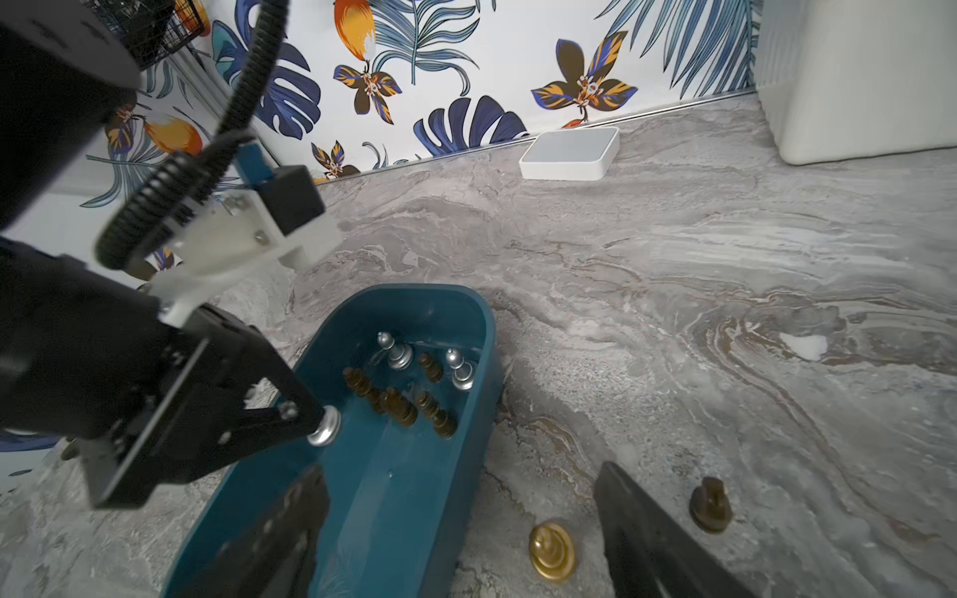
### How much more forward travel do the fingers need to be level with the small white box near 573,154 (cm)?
36.1

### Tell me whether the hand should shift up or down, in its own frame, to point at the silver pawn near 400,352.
down

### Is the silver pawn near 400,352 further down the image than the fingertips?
no

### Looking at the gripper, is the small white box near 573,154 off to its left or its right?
right

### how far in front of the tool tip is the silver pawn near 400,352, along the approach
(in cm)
19.1

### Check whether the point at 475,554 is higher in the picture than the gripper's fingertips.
no

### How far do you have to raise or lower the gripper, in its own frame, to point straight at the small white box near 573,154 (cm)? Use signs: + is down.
-4.7

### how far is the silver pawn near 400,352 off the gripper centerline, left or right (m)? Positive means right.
-0.061

